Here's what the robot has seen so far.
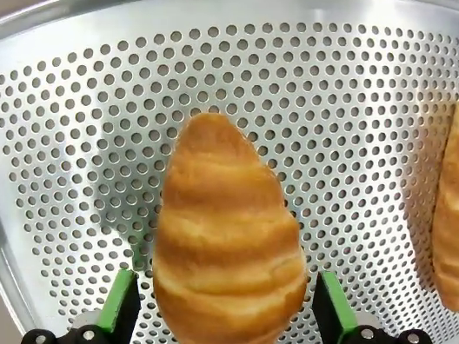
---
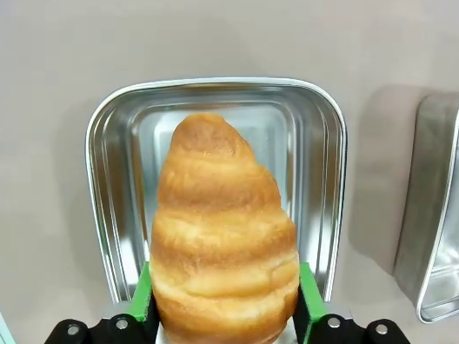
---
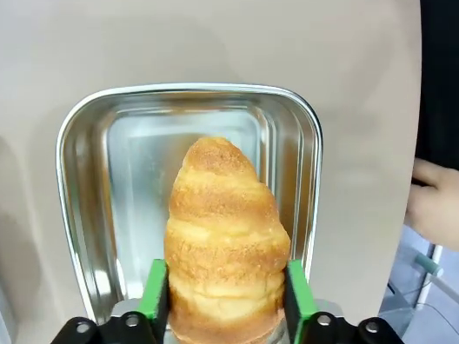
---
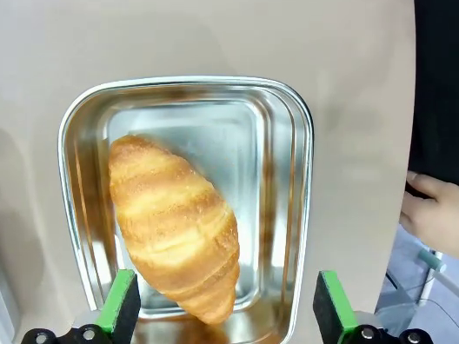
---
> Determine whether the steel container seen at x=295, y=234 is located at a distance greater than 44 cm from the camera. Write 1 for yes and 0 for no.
0
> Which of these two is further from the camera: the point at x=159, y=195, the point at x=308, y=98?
the point at x=308, y=98
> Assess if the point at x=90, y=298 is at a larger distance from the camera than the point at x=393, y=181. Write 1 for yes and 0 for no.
0
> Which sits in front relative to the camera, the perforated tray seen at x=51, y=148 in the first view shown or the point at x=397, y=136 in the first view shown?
the perforated tray seen at x=51, y=148 in the first view shown
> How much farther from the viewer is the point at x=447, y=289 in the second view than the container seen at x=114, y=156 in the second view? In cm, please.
6 cm
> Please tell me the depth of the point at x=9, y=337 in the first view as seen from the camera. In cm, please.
16 cm
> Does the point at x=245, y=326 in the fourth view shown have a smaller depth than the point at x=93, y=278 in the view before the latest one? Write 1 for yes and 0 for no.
0
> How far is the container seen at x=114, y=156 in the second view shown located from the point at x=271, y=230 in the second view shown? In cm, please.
10 cm
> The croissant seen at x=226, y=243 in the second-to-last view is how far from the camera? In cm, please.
12 cm
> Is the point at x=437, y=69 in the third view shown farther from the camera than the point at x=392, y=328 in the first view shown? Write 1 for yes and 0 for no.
1
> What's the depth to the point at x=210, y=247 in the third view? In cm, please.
12 cm
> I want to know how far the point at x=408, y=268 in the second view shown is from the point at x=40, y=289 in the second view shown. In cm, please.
30 cm
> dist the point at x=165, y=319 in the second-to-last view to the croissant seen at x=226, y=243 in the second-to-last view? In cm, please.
4 cm
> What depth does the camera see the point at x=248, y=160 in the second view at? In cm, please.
11 cm
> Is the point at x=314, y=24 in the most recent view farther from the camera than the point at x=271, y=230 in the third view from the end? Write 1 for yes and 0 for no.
1
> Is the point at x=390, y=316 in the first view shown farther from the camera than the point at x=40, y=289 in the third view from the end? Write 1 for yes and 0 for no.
0
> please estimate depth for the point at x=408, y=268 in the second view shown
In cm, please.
21 cm
